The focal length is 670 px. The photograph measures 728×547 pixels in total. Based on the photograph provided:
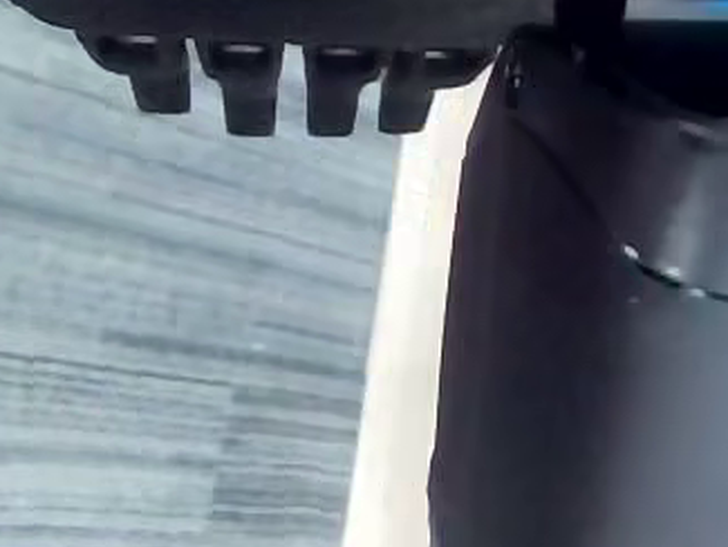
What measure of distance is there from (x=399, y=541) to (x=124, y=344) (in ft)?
0.84

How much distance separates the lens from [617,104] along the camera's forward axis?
0.04 metres

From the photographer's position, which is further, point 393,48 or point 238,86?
point 238,86

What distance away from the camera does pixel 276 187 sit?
21.17 inches

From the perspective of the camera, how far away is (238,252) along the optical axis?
0.52m

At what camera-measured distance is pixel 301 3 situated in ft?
0.28

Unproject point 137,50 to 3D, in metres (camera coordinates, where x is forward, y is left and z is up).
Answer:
(0.112, 0.039, 0.038)

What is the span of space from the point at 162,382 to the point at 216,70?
1.302ft

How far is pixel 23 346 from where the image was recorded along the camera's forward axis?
0.44 meters

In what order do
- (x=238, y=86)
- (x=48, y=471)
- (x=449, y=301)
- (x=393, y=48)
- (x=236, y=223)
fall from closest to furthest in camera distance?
(x=449, y=301)
(x=393, y=48)
(x=238, y=86)
(x=48, y=471)
(x=236, y=223)

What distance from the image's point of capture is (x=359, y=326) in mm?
573

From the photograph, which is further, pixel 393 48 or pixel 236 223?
pixel 236 223

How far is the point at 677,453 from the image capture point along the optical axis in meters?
0.05

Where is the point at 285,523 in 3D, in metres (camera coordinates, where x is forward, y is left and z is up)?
(0.528, 0.062, -0.192)

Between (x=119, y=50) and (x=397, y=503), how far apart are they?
0.48 metres

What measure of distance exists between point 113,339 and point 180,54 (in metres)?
0.38

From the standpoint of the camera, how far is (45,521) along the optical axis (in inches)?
17.29

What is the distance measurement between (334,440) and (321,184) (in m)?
0.21

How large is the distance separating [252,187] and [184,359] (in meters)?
0.14

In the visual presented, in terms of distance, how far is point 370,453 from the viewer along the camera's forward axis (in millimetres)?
552

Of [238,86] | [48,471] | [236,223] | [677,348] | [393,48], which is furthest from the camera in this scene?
[236,223]

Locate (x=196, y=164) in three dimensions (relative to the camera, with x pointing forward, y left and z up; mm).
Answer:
(503, 130, 84)
